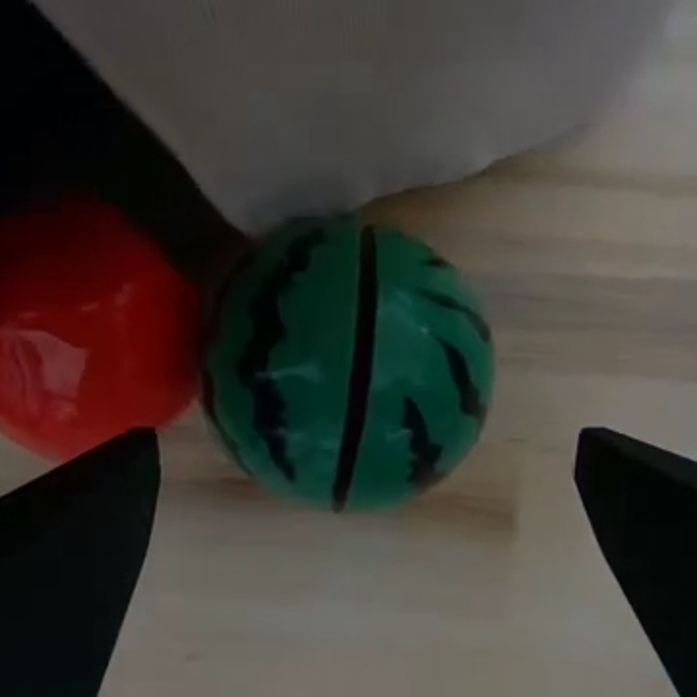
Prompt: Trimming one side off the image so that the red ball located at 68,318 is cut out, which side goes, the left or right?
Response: Left

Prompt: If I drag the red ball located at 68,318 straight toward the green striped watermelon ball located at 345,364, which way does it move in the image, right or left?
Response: Right

